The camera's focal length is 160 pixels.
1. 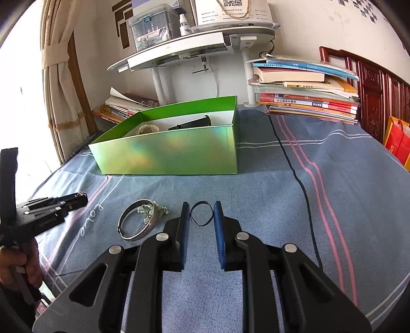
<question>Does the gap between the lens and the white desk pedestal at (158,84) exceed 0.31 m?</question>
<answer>Yes.</answer>
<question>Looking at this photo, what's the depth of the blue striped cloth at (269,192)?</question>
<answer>0.177 m.</answer>
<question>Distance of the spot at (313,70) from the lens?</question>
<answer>0.252 m.</answer>
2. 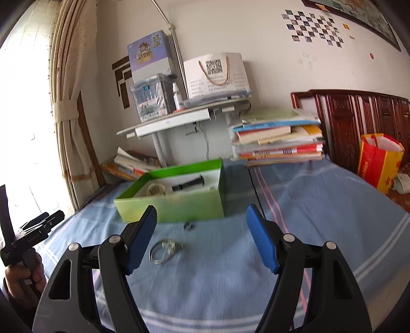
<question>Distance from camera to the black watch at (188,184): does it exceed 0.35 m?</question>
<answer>Yes.</answer>
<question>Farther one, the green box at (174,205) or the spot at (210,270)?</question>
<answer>The green box at (174,205).</answer>
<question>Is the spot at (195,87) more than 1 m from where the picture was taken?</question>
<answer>No.</answer>
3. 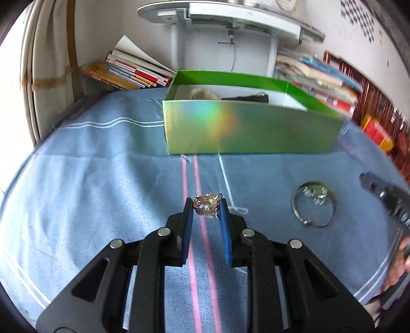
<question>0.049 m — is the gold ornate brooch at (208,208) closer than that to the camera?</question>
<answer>No.</answer>
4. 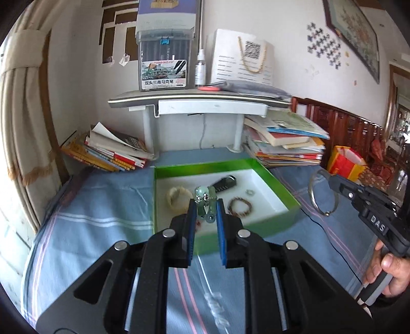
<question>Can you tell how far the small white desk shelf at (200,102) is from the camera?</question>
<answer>0.299 m.</answer>
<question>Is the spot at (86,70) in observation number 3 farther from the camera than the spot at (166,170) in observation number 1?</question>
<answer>Yes.</answer>
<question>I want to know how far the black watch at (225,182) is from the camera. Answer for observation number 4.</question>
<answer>0.404 m.</answer>
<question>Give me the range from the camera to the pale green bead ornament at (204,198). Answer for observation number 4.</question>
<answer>0.131 m.</answer>
